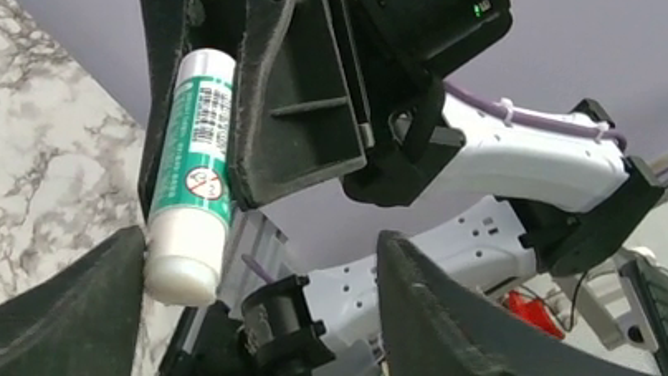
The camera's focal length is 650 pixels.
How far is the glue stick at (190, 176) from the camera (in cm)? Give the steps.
Physical span: about 1.6 cm
Endpoints: (159, 174), (225, 180)
Span in pixels = sqrt((225 - 159)^2 + (180 - 174)^2) = 66 px
Depth = focal length * physical span / span in pixels = 650 * 1.6 / 66 = 15.8 cm
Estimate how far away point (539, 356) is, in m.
0.076
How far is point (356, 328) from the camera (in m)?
0.555
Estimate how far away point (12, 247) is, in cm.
55.5
